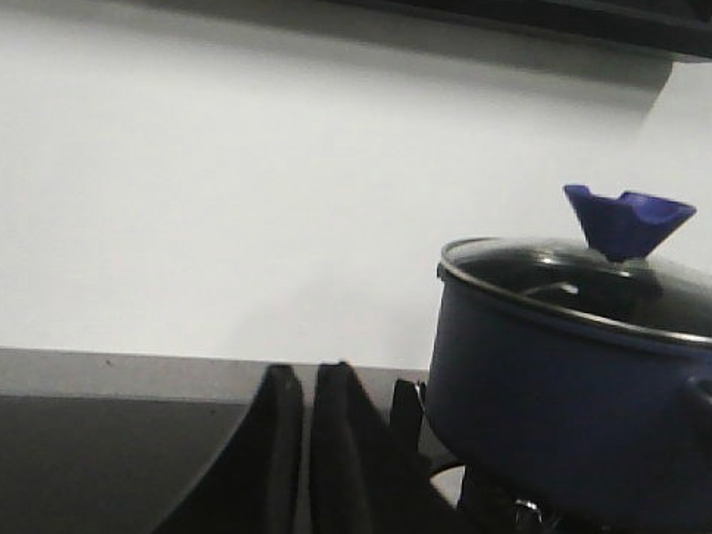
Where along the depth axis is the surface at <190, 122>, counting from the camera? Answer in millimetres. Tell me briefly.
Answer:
About 549mm.
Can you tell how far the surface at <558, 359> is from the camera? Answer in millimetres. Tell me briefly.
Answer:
Maybe 311mm.
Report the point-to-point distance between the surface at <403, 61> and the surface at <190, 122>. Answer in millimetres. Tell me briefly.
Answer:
About 180mm.
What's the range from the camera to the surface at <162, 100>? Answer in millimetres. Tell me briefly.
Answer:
Looks like 539mm.
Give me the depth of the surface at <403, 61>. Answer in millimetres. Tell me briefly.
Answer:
Around 585mm.
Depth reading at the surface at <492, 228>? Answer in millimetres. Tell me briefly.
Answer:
About 643mm from the camera.
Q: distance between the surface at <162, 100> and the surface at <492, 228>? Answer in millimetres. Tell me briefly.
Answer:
Roughly 301mm.
